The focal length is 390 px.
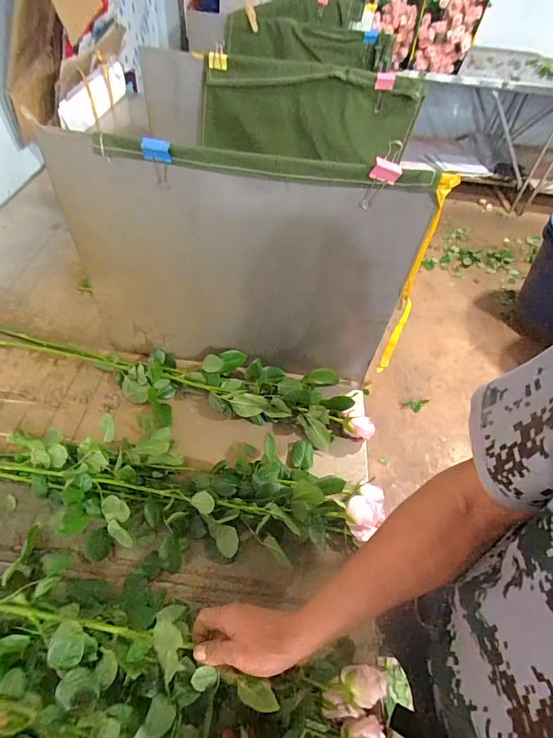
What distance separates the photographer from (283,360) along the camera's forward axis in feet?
2.505

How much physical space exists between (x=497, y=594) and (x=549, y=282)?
2.098 meters

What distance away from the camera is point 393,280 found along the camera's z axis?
616 mm

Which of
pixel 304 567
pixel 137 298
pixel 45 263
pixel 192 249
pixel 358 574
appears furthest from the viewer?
pixel 45 263

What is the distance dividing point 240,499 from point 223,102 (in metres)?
0.744

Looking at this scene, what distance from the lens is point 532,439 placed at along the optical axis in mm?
310

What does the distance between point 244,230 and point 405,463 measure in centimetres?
126.2

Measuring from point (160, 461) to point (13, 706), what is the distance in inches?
12.69

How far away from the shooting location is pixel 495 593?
320 millimetres

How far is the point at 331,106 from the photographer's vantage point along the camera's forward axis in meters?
0.757

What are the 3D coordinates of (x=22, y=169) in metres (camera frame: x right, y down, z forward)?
(-0.808, -0.626, 1.261)

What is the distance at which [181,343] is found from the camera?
2.438ft

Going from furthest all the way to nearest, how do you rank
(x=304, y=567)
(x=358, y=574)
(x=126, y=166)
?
(x=304, y=567), (x=126, y=166), (x=358, y=574)

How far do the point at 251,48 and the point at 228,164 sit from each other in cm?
67.0

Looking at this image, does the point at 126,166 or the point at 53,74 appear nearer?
the point at 126,166

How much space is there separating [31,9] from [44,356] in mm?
952

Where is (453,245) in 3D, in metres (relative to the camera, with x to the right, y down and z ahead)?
(1.068, -0.738, 2.463)

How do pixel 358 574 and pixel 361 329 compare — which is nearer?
pixel 358 574

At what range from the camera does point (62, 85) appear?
4.202 ft

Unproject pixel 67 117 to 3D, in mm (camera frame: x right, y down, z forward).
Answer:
(-712, -852, 1369)

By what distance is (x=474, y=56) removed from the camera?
2.173 meters

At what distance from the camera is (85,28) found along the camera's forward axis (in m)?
1.360

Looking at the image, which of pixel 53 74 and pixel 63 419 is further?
pixel 53 74
